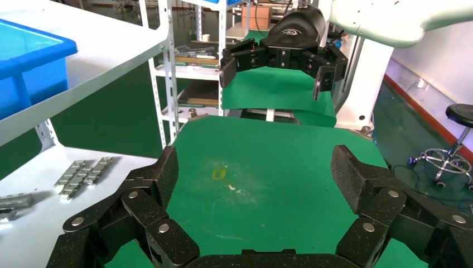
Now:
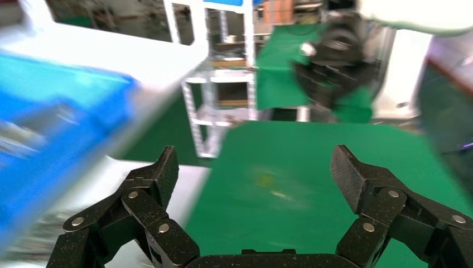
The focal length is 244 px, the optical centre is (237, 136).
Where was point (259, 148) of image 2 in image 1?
[218, 143]
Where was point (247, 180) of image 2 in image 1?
[202, 173]
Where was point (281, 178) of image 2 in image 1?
[237, 172]
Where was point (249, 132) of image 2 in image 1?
[210, 126]
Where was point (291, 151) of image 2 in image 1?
[250, 147]
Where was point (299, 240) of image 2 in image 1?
[246, 233]
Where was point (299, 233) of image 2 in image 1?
[247, 226]
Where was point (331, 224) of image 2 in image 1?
[279, 218]
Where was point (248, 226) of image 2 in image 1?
[196, 218]
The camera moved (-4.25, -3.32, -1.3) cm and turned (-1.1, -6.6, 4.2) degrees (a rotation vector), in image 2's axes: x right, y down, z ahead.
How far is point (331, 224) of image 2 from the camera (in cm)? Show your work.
In image 1: (279, 218)
Lens distortion: small
Without the rotation = (279, 218) rotated by (1.1, 6.6, -4.2) degrees = (314, 211)
Shift in x = 314 - 331 = -17 px
Pixels from centre = 314 - 237 = 77 px
Depth = (focal length * move right - pixels from centre * move ahead) / shift = (244 * (-4.25) - 77 * (-1.3)) / (-17) = (-1037 - (-100.1)) / (-17) = -936.9 / (-17) = 55.1 cm
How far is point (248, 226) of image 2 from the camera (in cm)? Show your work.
In image 1: (196, 218)
Lens distortion: small
Without the rotation = (196, 218) rotated by (1.1, 6.6, -4.2) degrees = (230, 214)
Shift in x = 230 - 248 = -18 px
Pixels from centre = 230 - 237 = -7 px
Depth = (focal length * move right - pixels from centre * move ahead) / shift = (244 * (-4.25) - (-7) * (-1.3)) / (-18) = (-1037 - 9.1) / (-18) = -1046.1 / (-18) = 58.1 cm
